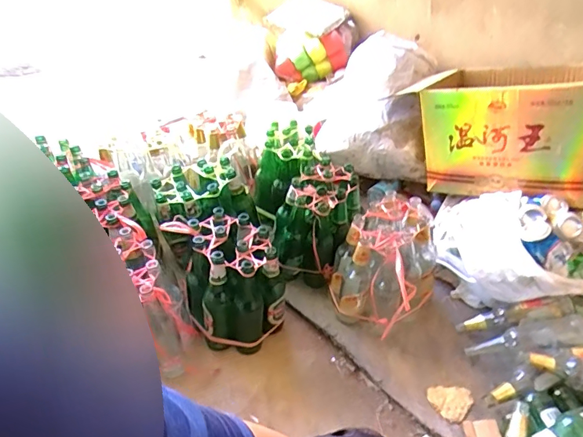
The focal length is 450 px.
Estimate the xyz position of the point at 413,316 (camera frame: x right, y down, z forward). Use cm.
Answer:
(30.2, 24.3, 111.3)

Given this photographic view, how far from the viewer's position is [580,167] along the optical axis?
3.528 feet

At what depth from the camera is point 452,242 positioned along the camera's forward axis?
3.746 ft

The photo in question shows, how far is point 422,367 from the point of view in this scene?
3.321 ft

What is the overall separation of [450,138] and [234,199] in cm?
60.2

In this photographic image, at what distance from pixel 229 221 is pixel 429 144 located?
619 millimetres

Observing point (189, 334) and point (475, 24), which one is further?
point (475, 24)

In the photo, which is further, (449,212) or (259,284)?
(449,212)

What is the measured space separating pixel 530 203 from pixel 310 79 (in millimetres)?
1023

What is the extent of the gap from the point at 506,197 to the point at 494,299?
9.96 inches

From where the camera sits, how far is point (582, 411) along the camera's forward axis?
2.686ft

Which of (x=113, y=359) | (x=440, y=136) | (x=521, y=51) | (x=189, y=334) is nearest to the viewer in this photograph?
(x=113, y=359)

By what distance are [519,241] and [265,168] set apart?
2.225 feet

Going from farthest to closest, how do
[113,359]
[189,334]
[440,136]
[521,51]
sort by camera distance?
1. [521,51]
2. [440,136]
3. [189,334]
4. [113,359]

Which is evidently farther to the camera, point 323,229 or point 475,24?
point 475,24

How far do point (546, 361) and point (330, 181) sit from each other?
0.615 meters

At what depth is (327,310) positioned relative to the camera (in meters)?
1.110

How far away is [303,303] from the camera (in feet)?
3.758

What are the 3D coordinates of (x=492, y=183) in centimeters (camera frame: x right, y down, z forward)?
(53.3, -9.3, 119.0)

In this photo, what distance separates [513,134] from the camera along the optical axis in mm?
1111

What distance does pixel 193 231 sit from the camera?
0.987 meters

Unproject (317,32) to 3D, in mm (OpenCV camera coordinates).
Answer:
(112, -810, 1960)

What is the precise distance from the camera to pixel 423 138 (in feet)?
4.238
